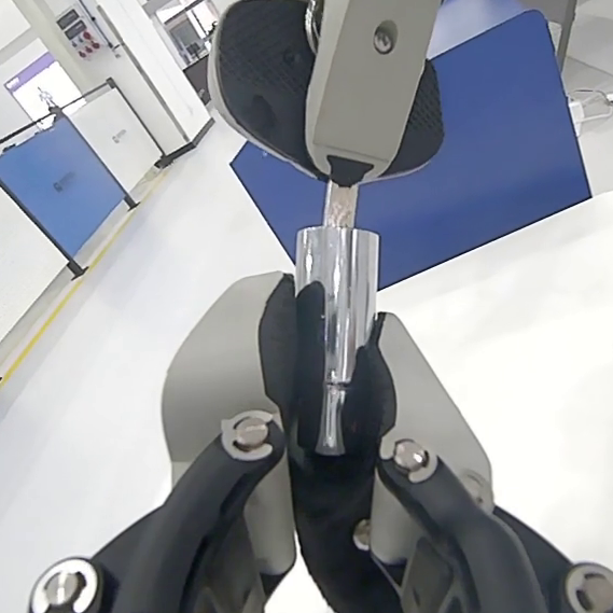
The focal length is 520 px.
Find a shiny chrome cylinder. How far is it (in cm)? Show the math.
Position in the image: (337, 255)
Edge pixels: (328, 454), (340, 189)
Size in pixels = √((340 - 328)² + (454 - 189)²) = 265 px
Actual size ≈ 6.1 cm
Distance from the camera = focal length × actual size / size in pixels = 520 × 6.1 / 265 = 12.0 cm
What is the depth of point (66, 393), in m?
2.543
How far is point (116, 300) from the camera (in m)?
3.294
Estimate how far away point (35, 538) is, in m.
1.725
